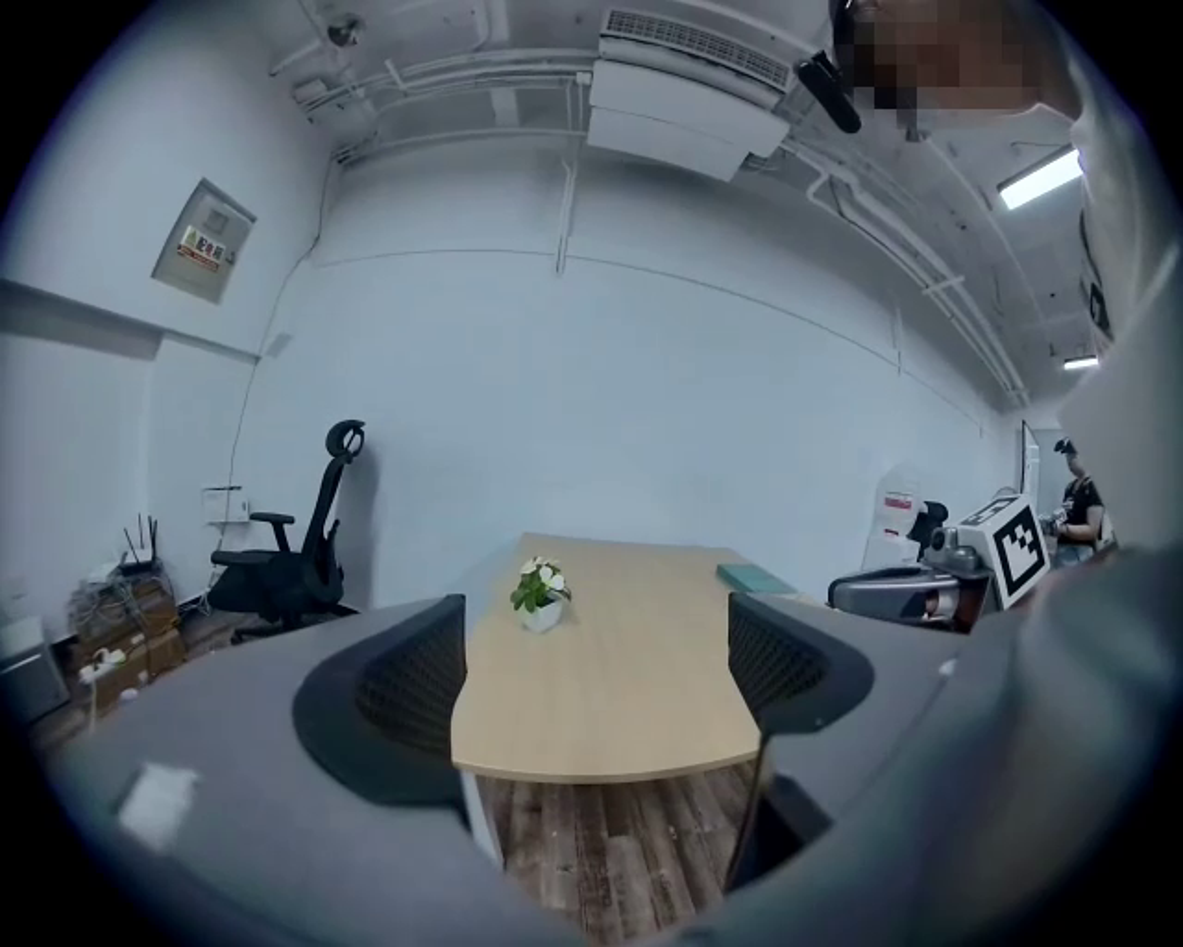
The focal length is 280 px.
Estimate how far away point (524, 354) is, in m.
1.197
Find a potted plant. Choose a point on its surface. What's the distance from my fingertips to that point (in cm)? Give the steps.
Where the fingertips would meet: pixel (613, 596), depth ≈ 11.0 cm
Potted plant: pixel (540, 592), depth ≈ 48.8 cm
Forward = object depth − fingertip depth = 48.8 − 11.0 = 37.8 cm
Right of the fingertips ≈ -10.8 cm
Down from the fingertips ≈ 17.8 cm
Total distance = √(forward² + right² + down²) = √(37.8² + (-10.8)² + 17.8²) = 43.2 cm
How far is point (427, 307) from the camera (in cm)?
113.9
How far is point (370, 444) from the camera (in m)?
1.149
